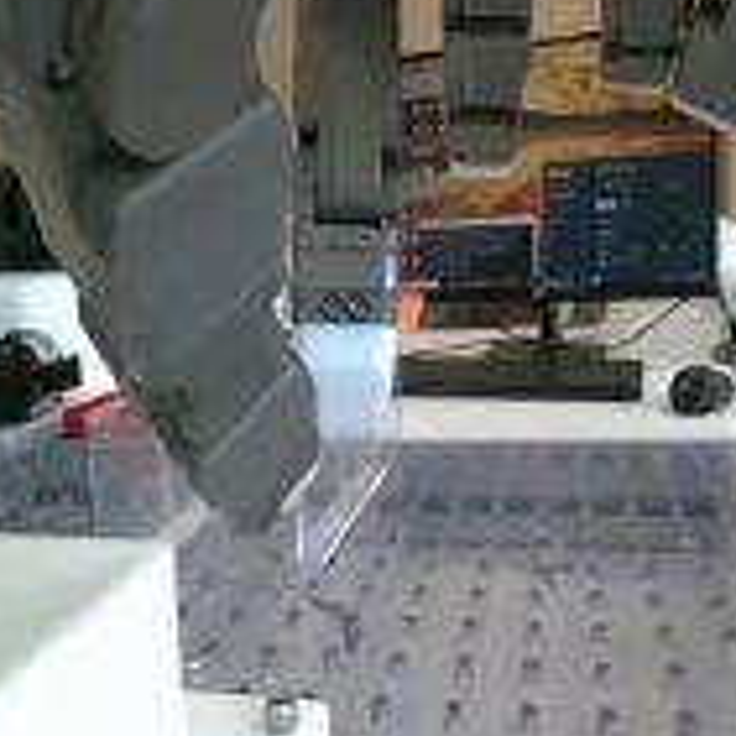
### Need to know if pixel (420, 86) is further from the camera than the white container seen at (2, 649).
Yes.

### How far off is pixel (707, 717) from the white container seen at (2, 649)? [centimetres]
Approx. 19.4 cm.

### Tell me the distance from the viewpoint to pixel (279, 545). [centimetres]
Approx. 32.7 cm.

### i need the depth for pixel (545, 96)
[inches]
Approx. 43.7 in.

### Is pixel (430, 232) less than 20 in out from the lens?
No.

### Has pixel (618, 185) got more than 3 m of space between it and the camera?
No.

